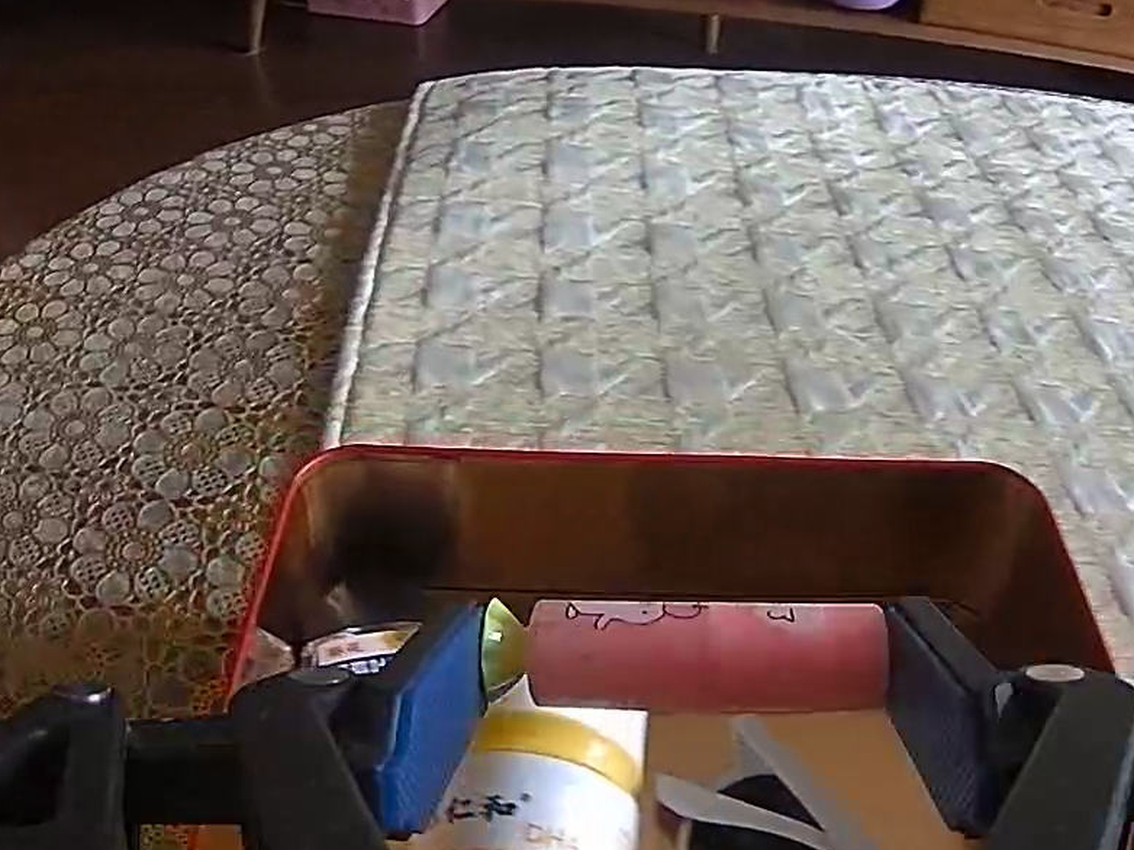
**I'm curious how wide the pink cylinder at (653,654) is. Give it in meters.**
0.015m

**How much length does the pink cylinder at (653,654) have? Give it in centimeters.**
4.7cm

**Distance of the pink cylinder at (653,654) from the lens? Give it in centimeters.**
14.0cm

